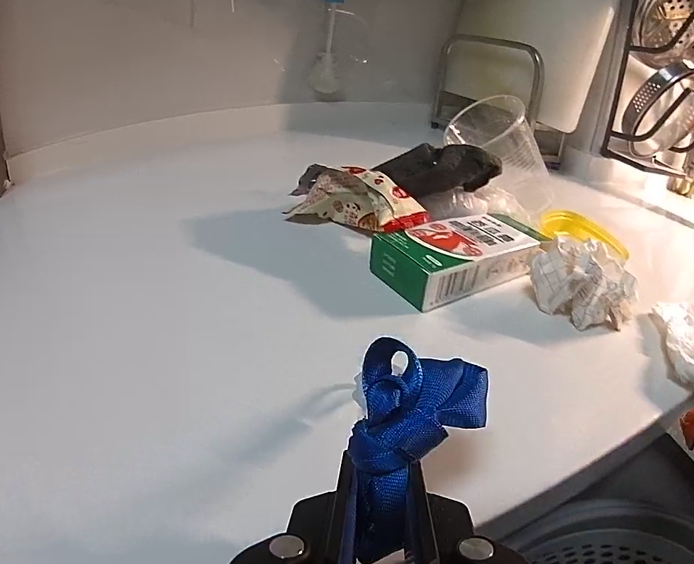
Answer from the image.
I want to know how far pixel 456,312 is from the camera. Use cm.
Depth: 23.5 centimeters.
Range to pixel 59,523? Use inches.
The camera is 4.5 inches from pixel 59,523.
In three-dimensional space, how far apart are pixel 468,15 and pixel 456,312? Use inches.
Approximately 22.7 inches.
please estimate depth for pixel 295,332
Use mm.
About 213 millimeters from the camera.
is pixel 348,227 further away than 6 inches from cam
yes
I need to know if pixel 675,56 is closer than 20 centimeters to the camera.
no
